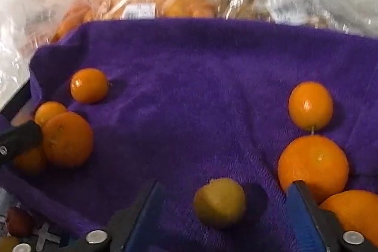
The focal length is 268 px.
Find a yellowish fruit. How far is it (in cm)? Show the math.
Pixel: (220, 202)
Opposite edges: (193, 208), (246, 199)
Span in pixels = √((246 - 193)² + (208 - 199)²) = 54 px
True span ≈ 2.8 cm
Distance = focal length × true span / span in pixels = 268 × 2.8 / 54 = 13.9 cm
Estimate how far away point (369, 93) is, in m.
0.184
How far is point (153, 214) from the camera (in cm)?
9.3
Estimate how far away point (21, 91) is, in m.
0.211
